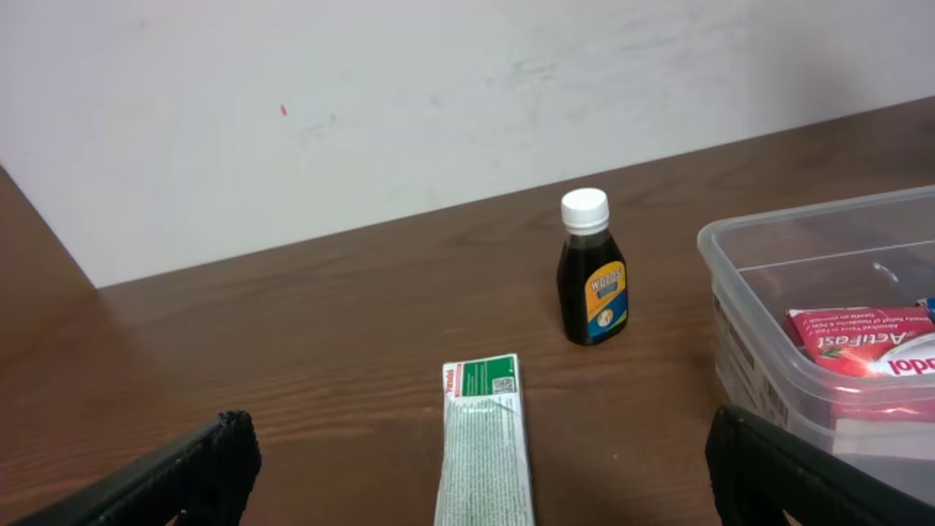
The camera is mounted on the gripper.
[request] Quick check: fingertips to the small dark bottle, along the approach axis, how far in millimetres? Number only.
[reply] 212
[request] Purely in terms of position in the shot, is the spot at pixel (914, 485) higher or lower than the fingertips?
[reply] lower
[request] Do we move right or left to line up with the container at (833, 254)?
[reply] right
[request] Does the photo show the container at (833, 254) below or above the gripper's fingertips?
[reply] above
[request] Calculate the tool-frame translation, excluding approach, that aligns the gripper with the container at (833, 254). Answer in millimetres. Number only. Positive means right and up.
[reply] [211, -43]
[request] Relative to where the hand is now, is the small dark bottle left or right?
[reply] right
